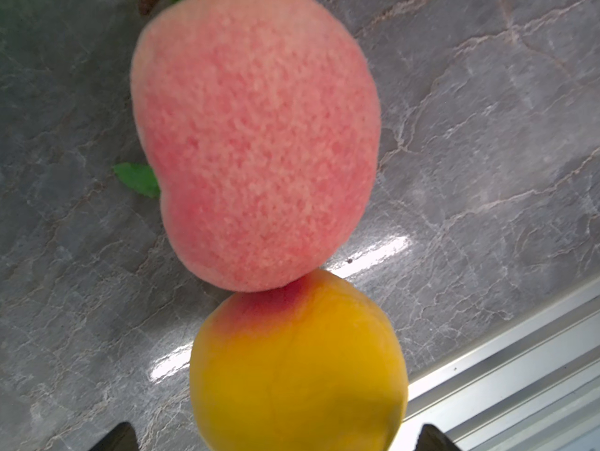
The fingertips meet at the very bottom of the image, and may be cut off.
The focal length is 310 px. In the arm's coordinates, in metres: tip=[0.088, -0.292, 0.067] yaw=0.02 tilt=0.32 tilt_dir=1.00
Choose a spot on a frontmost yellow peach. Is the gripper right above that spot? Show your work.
Frontmost yellow peach: at (299, 369)
Where the gripper would land: (271, 440)
Error right in the picture ≈ 0.007 m
Error up in the picture ≈ 0.025 m
Picture right, in the arm's axes = (cos(yaw), sin(yaw)) = (cos(0.02), sin(0.02)) = (1.000, 0.020)
Picture up, in the arm's axes = (-sin(yaw), cos(yaw)) = (-0.020, 1.000)
Move = error right * picture right + error up * picture up = 0.007 * (1.000, 0.020) + 0.025 * (-0.020, 1.000) = (0.007, 0.025) m
Target = tip + move = (0.088, -0.292) + (0.007, 0.025) = (0.095, -0.267) m
Distance to move = sqrt(0.007^2 + 0.025^2) = 0.026 m
Lined up (within 0.02 m)? 0.026 >= 0.02, so no
